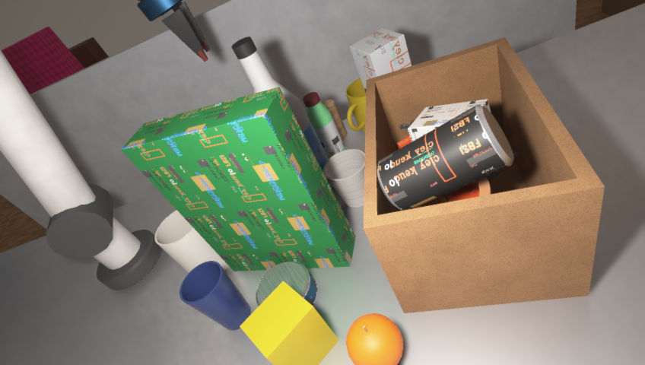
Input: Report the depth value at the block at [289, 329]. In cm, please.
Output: Around 40.5 cm.
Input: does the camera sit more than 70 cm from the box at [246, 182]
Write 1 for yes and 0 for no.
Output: 0
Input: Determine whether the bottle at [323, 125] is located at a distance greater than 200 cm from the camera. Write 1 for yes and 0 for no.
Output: 0
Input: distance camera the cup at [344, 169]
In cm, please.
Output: Around 64.0 cm.
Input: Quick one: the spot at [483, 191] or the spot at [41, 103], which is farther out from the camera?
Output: The spot at [41, 103].
